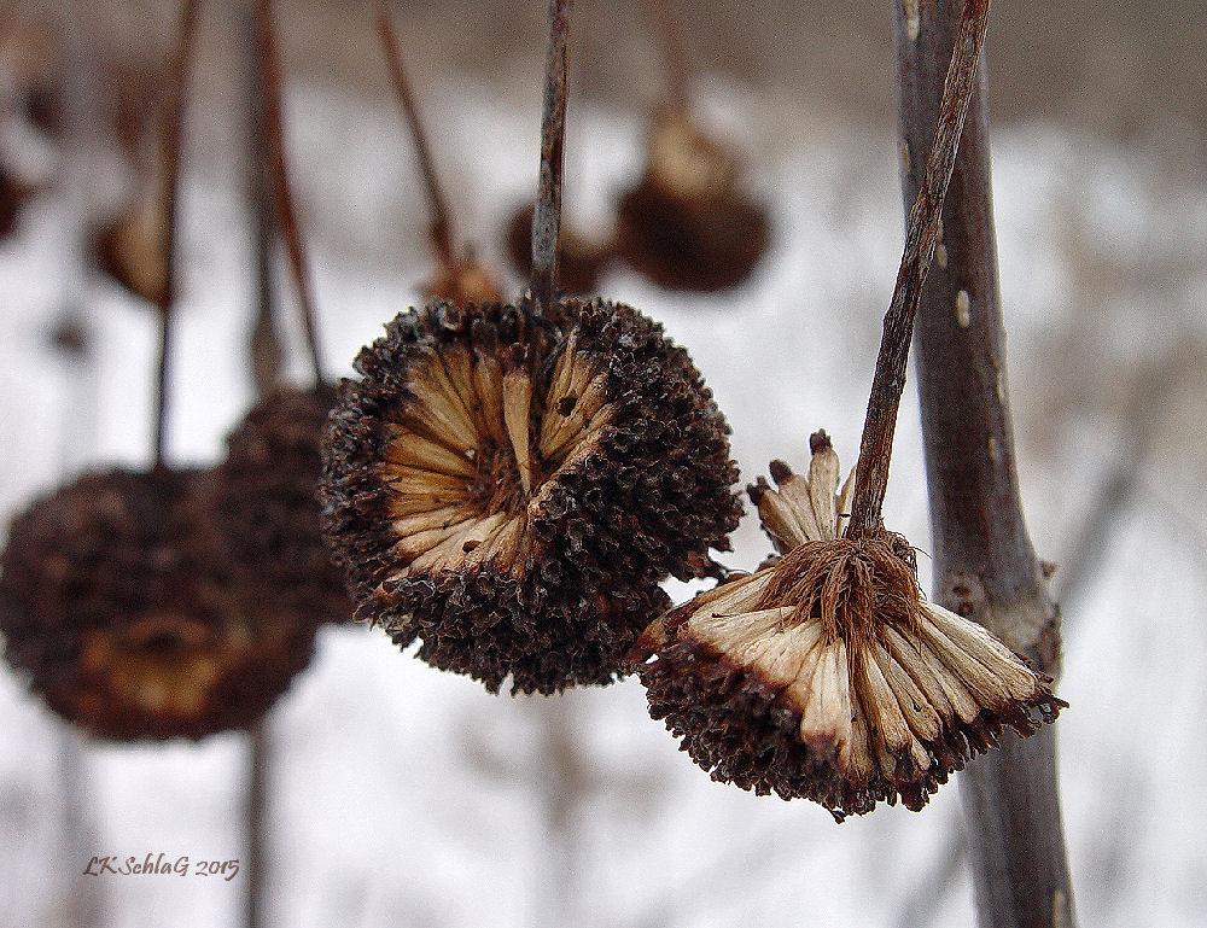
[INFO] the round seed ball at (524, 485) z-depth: 74 millimeters.
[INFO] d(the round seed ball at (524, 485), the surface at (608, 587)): 7 millimeters.
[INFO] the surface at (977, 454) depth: 76 millimeters.
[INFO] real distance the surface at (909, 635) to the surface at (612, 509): 14 millimeters.
